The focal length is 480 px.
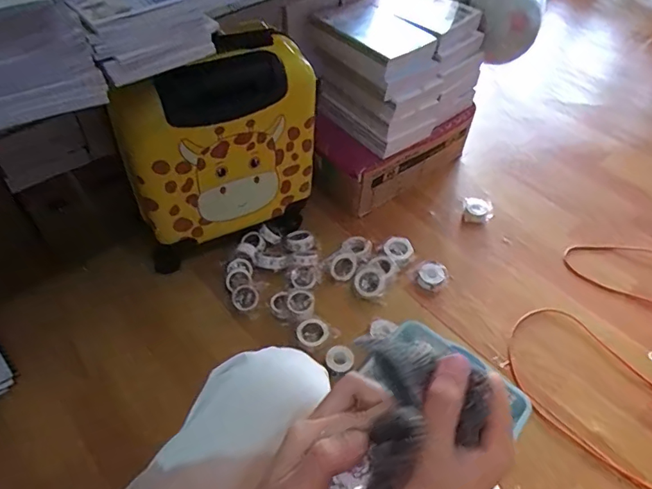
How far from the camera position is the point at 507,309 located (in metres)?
1.005

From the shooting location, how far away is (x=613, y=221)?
1.182m

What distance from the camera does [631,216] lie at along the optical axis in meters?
1.182

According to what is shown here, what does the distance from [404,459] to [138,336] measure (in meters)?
0.887

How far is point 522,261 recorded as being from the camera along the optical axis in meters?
1.102

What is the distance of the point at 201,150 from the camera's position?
827mm

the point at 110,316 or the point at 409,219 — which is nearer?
the point at 110,316

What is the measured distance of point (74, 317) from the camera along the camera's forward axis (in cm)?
99.8

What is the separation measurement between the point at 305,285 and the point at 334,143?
0.348m

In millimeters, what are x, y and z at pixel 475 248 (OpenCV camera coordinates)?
(351, 10, 1118)

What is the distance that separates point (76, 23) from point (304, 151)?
1.565 ft

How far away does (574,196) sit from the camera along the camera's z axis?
124.1 cm

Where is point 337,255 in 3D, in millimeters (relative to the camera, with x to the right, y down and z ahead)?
(24, 24, 1015)

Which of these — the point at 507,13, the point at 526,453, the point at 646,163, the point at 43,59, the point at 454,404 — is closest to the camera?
the point at 454,404

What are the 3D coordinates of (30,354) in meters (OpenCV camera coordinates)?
(-0.592, 0.220, 0.957)

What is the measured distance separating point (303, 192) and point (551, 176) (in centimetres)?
71.0

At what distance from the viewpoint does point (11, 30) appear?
50.9 cm

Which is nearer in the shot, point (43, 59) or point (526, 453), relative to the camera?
point (43, 59)

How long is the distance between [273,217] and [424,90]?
43.3 cm

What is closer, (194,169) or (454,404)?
(454,404)

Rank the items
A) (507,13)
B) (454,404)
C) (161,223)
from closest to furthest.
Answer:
1. (454,404)
2. (161,223)
3. (507,13)

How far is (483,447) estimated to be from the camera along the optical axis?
26.6cm

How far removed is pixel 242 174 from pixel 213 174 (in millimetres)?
62
